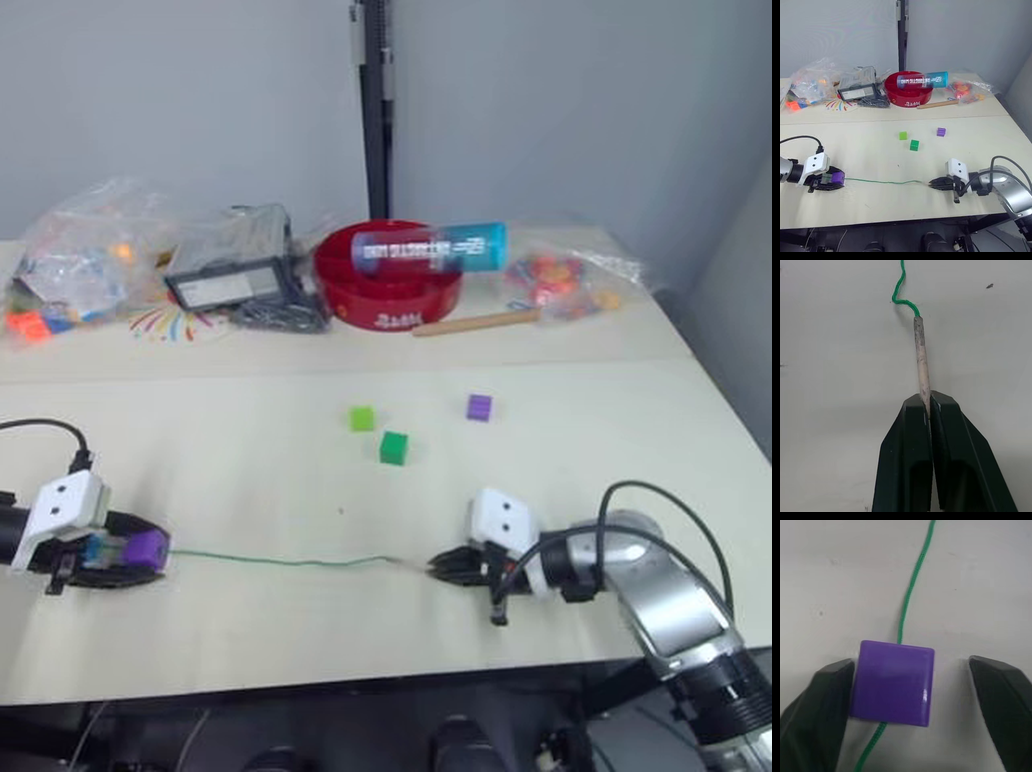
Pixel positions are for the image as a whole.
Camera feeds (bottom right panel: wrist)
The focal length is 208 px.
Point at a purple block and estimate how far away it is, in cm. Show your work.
Pixel: (893, 683)
Endpoints: (854, 678), (931, 688)
Span in pixels = sqrt((931 - 854)**2 + (688 - 678)**2) = 78 px
Real span ~ 3.1 cm
Depth = focal length * real span / span in pixels = 208 * 3.1 / 78 = 8.3 cm
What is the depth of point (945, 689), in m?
0.101
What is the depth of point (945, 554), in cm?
11.7
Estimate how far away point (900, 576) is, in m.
0.115
